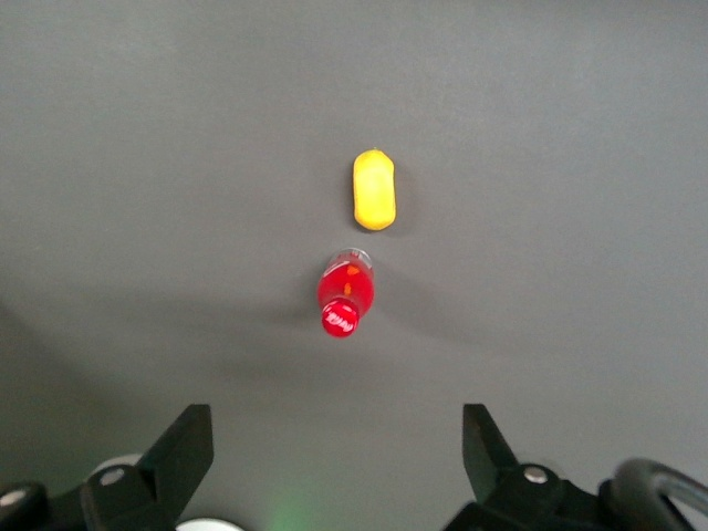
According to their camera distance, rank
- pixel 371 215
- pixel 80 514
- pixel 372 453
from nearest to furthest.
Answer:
1. pixel 80 514
2. pixel 371 215
3. pixel 372 453

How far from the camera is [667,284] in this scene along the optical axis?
0.499 meters

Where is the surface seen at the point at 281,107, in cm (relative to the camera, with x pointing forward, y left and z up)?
(46.3, 8.5, 17.2)

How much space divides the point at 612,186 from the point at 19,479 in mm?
817

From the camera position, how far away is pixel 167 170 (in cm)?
47.6

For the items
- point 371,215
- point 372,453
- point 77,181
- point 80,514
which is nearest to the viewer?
point 80,514

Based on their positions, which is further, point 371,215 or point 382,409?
point 382,409

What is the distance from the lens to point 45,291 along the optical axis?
502 millimetres

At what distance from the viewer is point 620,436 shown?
1.760 feet

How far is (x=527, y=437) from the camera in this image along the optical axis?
536mm

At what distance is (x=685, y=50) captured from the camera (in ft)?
1.478

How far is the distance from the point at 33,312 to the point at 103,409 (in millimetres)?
145

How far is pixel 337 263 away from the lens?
1.348 ft

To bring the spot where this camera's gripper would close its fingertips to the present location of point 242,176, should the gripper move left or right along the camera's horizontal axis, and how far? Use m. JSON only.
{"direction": "left", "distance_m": 0.121}

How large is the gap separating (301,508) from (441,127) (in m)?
0.508

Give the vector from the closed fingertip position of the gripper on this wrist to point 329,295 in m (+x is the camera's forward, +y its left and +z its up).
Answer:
(0.194, 0.015, 0.029)

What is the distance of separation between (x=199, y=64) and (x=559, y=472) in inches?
25.73

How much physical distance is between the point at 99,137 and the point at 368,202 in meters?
0.310

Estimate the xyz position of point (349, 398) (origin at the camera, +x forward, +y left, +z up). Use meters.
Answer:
(0.527, 0.013, -0.164)

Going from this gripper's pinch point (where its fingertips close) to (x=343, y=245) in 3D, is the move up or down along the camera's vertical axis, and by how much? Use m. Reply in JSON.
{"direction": "up", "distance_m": 0.077}

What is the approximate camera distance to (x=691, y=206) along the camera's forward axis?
0.481 m

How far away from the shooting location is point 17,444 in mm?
540

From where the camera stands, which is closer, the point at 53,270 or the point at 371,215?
the point at 371,215

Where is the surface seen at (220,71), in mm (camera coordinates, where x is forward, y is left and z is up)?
(456, 149, 210)

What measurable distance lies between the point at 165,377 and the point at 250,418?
0.116 meters

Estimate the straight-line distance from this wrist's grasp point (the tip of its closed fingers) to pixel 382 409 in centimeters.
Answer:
39.7
